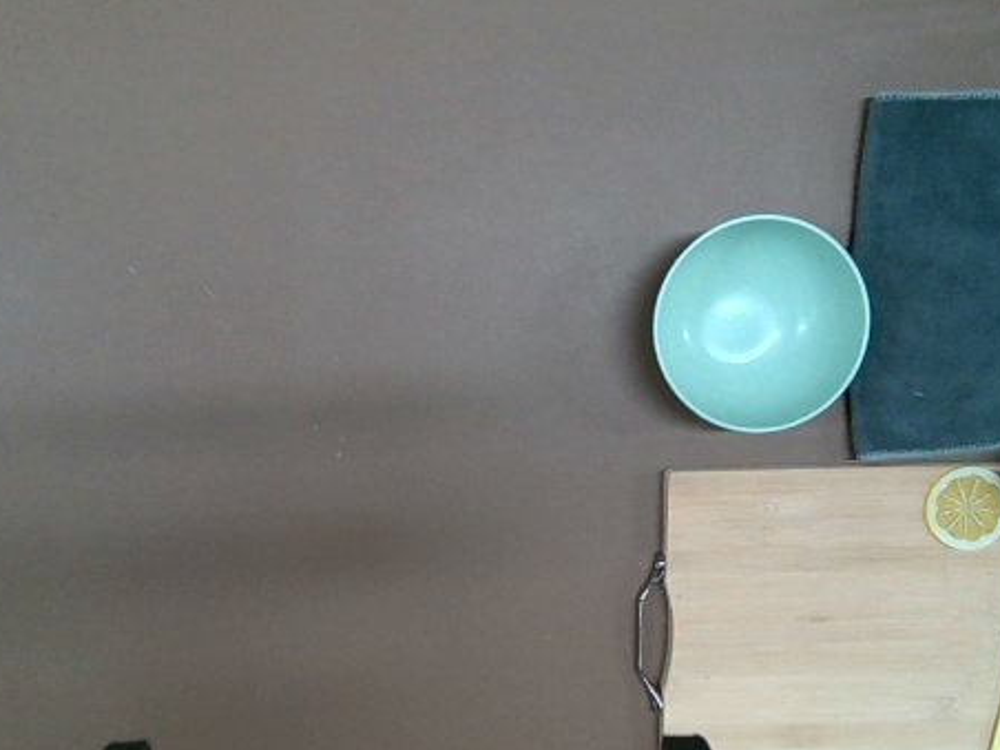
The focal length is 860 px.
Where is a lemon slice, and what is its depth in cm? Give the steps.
Pixel: (972, 501)
Edge pixels: (969, 467), (969, 549)
Apparent size = 549 - 467 = 82 px
Physical size ≈ 5.7 cm
Depth = focal length * physical size / apparent size = 860 * 5.7 / 82 = 59.8 cm
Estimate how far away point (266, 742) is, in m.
0.629
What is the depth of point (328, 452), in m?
0.595
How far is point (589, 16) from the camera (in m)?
0.546
